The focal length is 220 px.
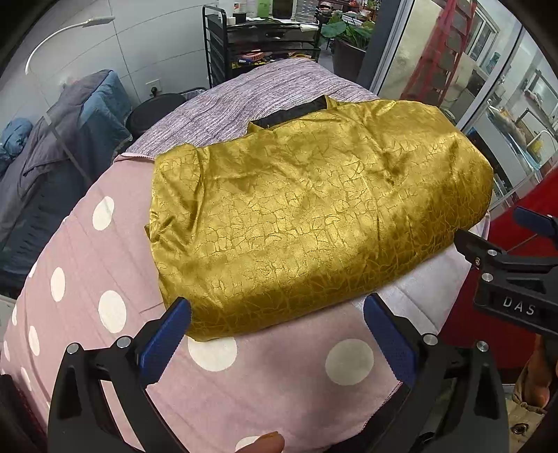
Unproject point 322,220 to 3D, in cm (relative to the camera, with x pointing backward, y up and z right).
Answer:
(-23.2, 1.7, 4.9)

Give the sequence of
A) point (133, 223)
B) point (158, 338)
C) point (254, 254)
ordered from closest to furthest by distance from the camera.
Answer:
point (158, 338) < point (254, 254) < point (133, 223)

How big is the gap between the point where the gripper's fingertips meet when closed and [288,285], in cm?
9.4

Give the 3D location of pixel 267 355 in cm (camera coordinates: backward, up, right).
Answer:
(-26.7, -16.7, -1.4)

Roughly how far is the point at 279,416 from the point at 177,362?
16.8 cm

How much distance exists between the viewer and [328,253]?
0.225 metres

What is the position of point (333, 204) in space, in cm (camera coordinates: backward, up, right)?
(-23.5, 3.5, 6.3)

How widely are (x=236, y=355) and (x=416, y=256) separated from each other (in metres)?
0.278

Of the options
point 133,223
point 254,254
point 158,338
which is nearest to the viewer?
point 158,338

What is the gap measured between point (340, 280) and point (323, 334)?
10.3 cm

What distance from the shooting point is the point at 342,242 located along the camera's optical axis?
0.740 feet

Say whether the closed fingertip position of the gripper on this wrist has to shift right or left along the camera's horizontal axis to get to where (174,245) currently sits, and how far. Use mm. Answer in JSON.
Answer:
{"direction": "left", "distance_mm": 124}

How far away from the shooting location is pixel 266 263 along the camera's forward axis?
0.226 meters

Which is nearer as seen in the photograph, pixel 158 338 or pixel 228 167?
pixel 158 338

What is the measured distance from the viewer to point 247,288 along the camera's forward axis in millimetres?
221

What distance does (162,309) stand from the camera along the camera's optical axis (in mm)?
273

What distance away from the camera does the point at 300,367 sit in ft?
0.852

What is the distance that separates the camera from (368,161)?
242 mm

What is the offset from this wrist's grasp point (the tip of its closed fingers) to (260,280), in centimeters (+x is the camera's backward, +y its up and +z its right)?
(-9.1, -1.2, -1.7)

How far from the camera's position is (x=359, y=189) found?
23.5 cm

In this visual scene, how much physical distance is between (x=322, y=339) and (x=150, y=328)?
0.837 feet

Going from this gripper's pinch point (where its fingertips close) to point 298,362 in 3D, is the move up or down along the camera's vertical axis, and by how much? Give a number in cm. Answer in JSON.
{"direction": "down", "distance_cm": 14.2}

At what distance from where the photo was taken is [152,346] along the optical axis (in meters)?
0.068

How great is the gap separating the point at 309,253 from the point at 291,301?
0.188 ft

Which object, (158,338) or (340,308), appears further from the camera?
(340,308)

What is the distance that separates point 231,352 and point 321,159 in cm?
28.5
